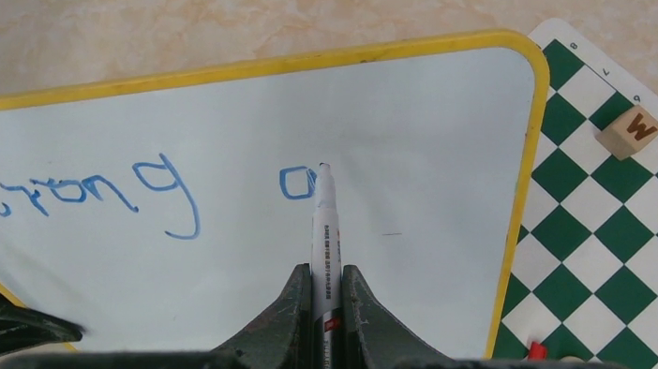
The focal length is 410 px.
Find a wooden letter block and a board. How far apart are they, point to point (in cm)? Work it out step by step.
Wooden letter block: pixel (635, 127), depth ≈ 33.2 cm
Board: pixel (621, 296), depth ≈ 34.6 cm
Offset in the image plane ≈ 14.2 cm
Depth offset = 34.6 - 33.2 = 1.4 cm
Straight-line distance = √(offset in the image plane² + depth offset²) = √(14.2² + 1.4²) = 14.3 cm
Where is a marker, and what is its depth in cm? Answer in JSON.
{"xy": [326, 261], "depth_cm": 13.1}
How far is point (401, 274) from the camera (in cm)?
26.0
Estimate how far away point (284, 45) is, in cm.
41.7
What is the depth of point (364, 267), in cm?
25.4
